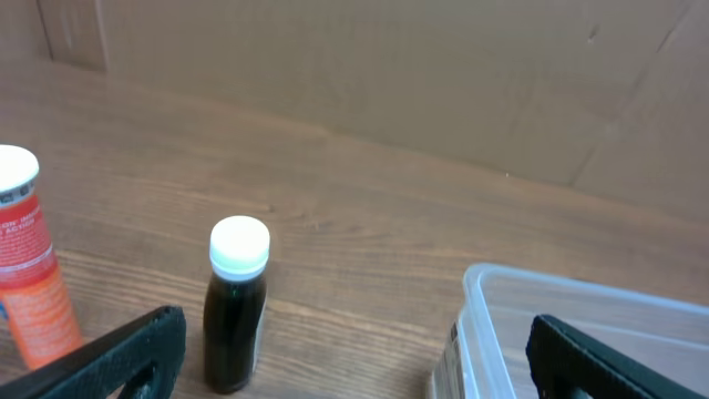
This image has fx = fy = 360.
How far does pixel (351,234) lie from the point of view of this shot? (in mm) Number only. 382
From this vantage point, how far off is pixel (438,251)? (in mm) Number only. 392
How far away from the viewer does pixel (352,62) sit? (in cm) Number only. 54.5
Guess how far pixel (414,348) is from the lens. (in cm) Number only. 28.2
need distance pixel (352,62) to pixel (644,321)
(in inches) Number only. 18.4
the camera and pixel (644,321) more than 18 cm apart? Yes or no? Yes
